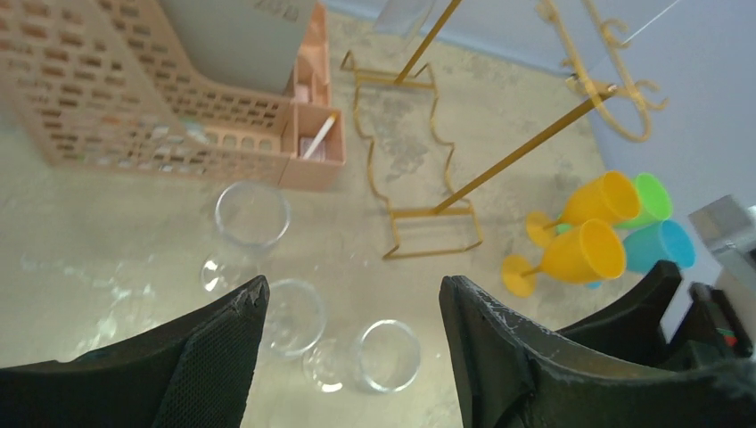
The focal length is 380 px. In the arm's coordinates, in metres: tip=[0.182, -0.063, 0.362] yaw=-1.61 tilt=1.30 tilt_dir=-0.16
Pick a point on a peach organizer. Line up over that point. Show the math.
Peach organizer: at (119, 109)
Where the gripper would land: (277, 339)
Gap right in the image ≈ -0.162 m
Gap up in the image ≈ 0.196 m
Image right, in the arm's axes = (cos(yaw), sin(yaw)) = (cos(-1.61), sin(-1.61)) = (-0.039, -0.999)
Image up, in the arm's axes = (-sin(yaw), cos(yaw)) = (0.999, -0.039)
Move = gap right × image right + gap up × image up = -0.162 × (-0.039, -0.999) + 0.196 × (0.999, -0.039) = (0.202, 0.154) m
Target = tip + move = (0.182, -0.063) + (0.202, 0.154) = (0.384, 0.091) m
Length of the move = √(0.202² + 0.154²) = 0.254 m
Lined up already (within 0.02 m)? 0.254 ≥ 0.02, so no
